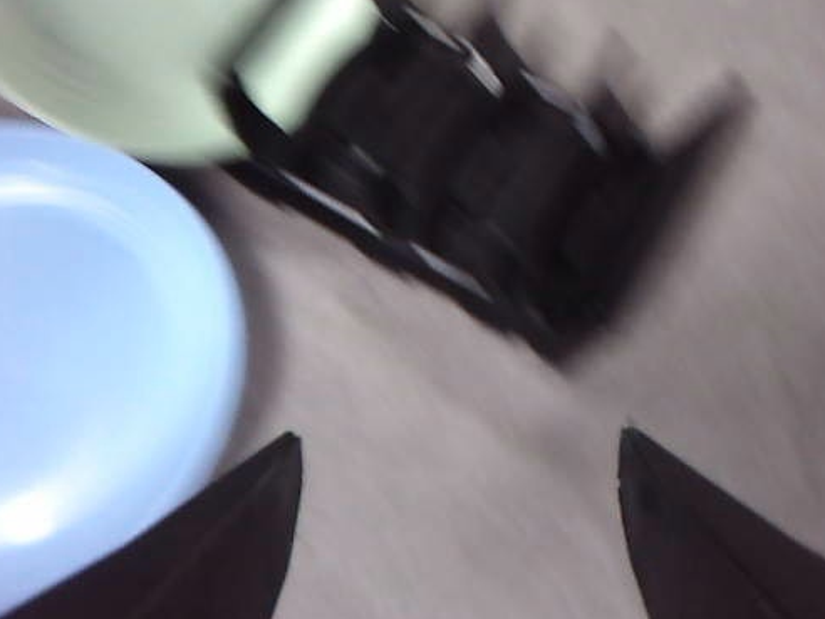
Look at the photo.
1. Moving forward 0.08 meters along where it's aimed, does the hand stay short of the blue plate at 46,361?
Yes
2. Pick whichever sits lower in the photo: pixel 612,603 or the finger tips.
In the photo, pixel 612,603 appears lower than the finger tips.
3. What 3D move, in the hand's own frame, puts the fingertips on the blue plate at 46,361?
You'd move 166 millimeters left, 71 millimeters down and 168 millimeters forward.
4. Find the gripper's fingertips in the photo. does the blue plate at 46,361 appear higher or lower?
The blue plate at 46,361 is higher in the photo.
